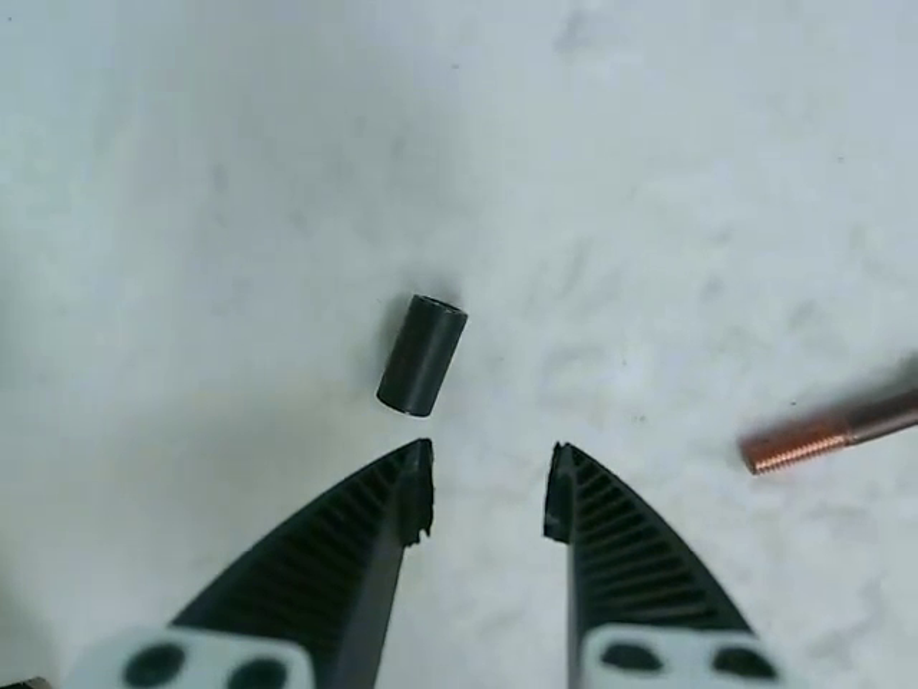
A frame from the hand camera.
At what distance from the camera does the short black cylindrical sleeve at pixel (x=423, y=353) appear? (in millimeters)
188 millimeters
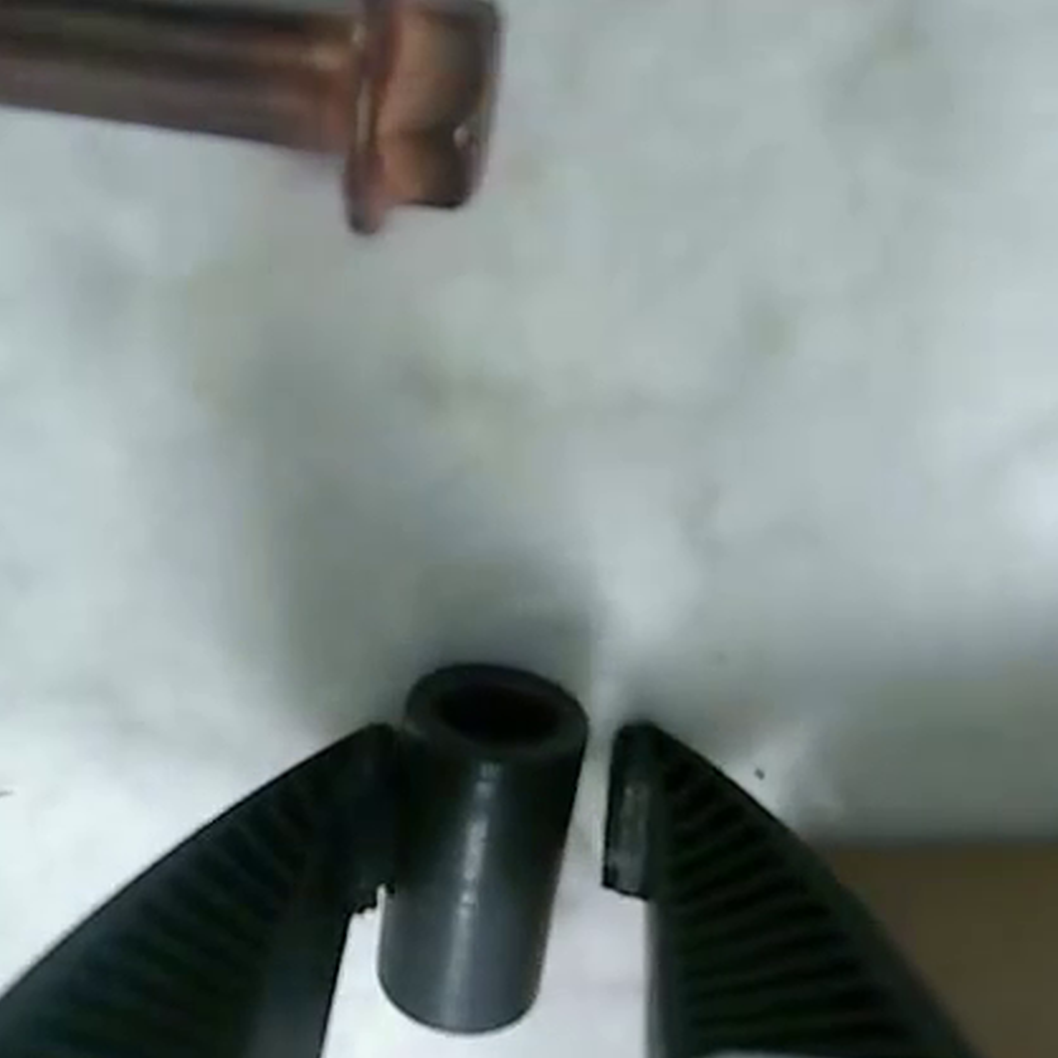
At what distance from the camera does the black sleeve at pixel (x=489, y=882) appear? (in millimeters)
115 millimeters
